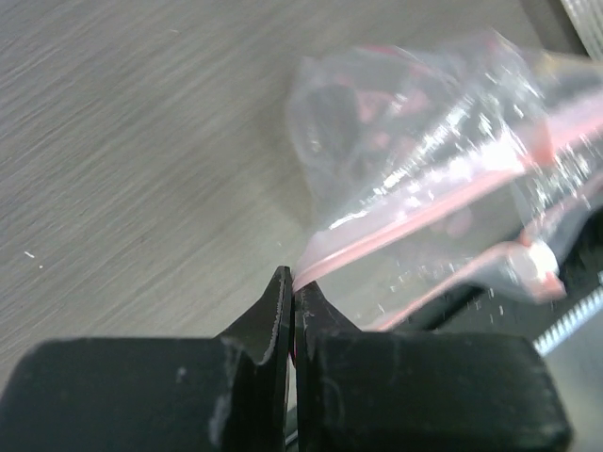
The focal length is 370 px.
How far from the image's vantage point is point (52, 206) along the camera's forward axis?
0.401m

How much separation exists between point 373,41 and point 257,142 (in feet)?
0.603

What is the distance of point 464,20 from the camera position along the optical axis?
0.451 meters

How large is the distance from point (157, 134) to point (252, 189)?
12.1cm

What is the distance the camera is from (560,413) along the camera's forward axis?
0.030 meters

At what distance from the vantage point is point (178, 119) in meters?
0.413

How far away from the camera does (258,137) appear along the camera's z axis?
42.7cm

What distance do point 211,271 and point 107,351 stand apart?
0.410 m

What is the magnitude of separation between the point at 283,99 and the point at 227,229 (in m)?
0.164

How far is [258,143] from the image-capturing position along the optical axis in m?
0.427

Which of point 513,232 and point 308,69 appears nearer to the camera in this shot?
point 308,69

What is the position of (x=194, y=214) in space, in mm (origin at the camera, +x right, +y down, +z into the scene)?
(-123, -16, 423)

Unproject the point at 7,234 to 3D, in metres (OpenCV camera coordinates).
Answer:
(-0.320, 0.007, 0.396)

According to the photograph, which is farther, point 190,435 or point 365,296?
point 365,296

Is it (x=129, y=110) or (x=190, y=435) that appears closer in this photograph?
(x=190, y=435)

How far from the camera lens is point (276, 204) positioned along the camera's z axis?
435 mm

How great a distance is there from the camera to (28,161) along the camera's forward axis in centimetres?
39.4

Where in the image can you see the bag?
(423, 150)
